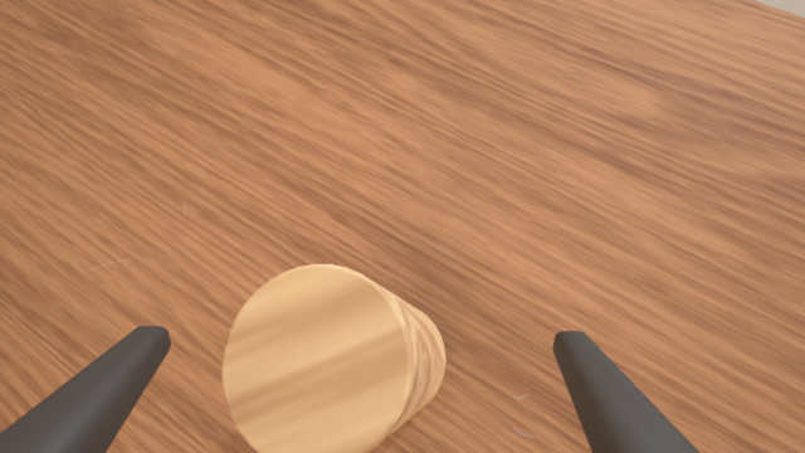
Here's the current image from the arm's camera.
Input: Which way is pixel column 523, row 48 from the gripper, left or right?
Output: right
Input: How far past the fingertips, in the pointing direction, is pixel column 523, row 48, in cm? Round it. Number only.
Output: 14
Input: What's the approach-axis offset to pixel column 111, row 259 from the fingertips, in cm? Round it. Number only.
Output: 10
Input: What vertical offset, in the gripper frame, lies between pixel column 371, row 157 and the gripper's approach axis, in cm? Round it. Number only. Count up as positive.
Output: 1
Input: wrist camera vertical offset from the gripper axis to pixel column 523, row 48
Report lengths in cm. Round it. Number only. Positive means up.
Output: 5
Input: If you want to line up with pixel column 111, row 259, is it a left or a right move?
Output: left
